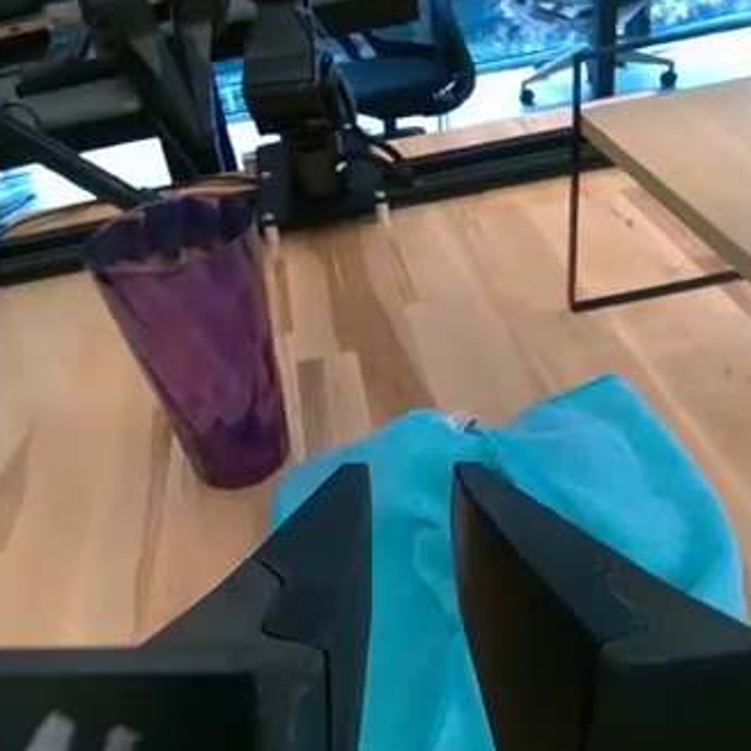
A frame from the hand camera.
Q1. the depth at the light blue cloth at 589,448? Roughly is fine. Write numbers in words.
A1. Thirty-eight centimetres.

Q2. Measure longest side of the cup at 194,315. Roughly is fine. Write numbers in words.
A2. Sixteen centimetres.

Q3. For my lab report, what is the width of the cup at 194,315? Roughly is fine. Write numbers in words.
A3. Seven centimetres.

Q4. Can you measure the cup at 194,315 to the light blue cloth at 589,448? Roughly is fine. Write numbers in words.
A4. Twenty-one centimetres.

